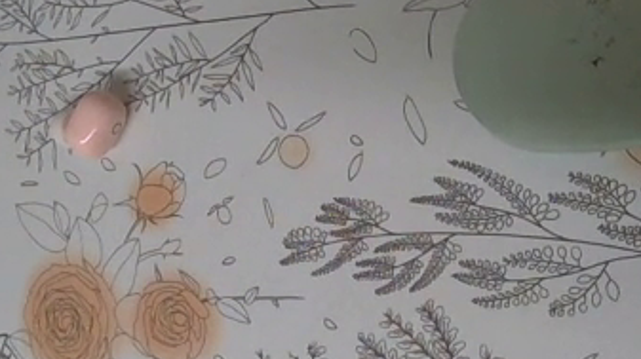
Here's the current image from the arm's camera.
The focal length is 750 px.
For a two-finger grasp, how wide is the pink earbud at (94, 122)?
1.6 centimetres.
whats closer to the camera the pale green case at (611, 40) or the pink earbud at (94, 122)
The pale green case.
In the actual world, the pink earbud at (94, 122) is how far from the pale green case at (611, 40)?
14.3 centimetres.
